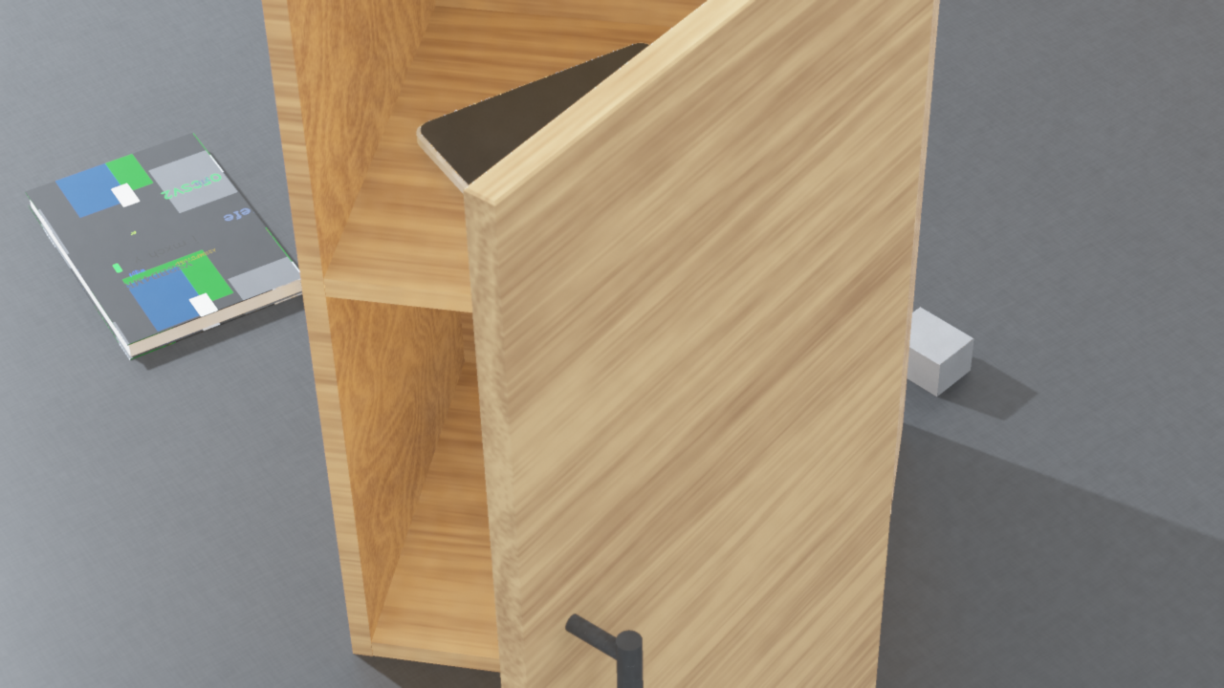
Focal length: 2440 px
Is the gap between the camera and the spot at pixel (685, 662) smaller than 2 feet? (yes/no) no
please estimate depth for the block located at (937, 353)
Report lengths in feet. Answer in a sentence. The camera's distance to the block located at (937, 353) comes out to 5.0 feet.
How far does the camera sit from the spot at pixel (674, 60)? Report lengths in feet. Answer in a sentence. Looking through the camera, the spot at pixel (674, 60) is about 2.9 feet away.
